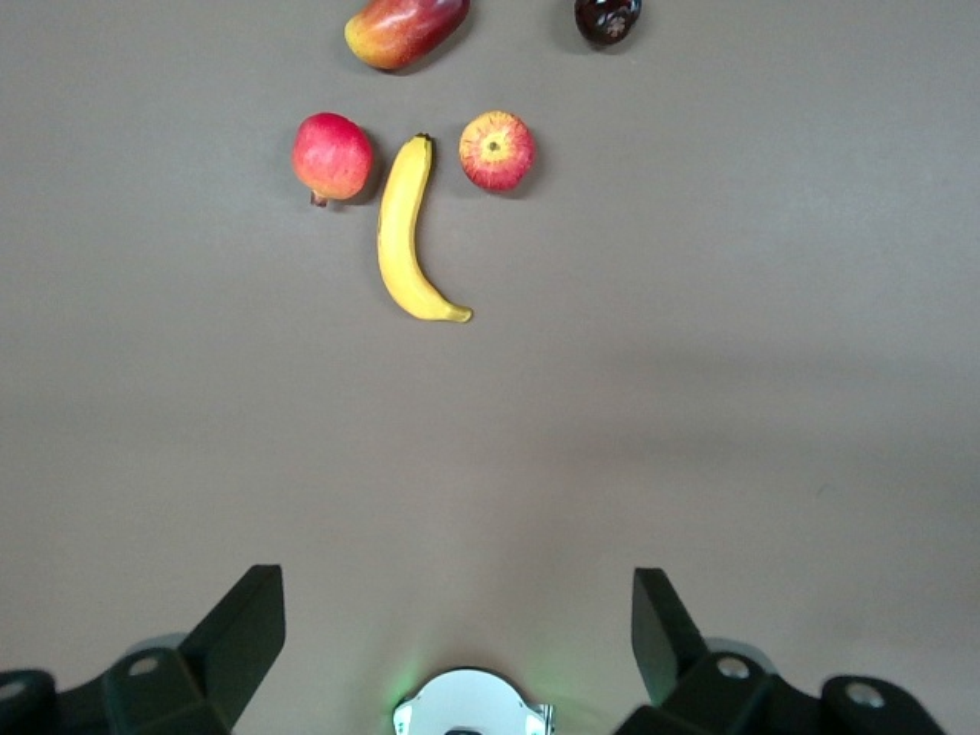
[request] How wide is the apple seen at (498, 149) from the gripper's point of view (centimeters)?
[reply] 7.0 cm
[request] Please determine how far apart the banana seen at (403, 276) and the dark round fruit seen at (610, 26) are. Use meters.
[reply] 0.304 m
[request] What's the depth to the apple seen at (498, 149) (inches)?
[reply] 21.6 in
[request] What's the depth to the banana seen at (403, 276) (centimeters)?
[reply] 60.5 cm
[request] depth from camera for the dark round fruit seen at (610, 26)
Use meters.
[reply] 0.543 m
